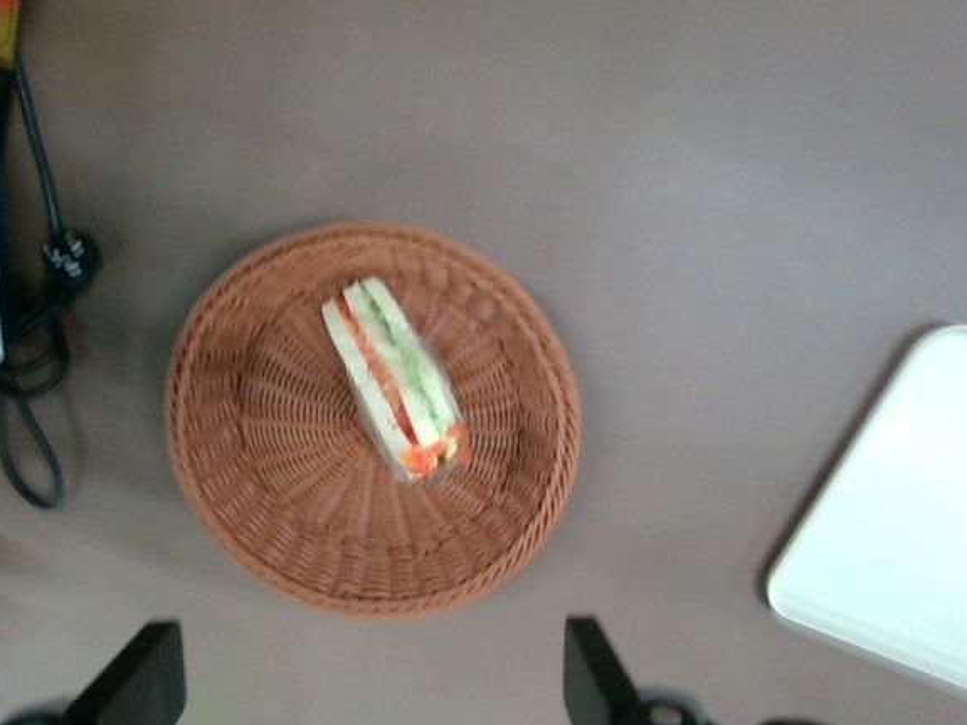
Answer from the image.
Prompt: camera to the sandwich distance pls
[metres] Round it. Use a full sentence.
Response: The estimated depth of the sandwich from the camera is 0.40 metres.

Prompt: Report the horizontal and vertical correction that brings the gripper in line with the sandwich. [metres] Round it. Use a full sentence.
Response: In the wrist camera view, aligning the jaws with the sandwich takes a move of 0.03 metres left and 0.03 metres up.

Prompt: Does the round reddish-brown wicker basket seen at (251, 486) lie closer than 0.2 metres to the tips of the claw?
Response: No

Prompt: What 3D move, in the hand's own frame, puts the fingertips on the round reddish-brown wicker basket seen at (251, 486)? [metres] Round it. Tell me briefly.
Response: Shift 0.15 metres left, 0.06 metres down and 0.34 metres forward.

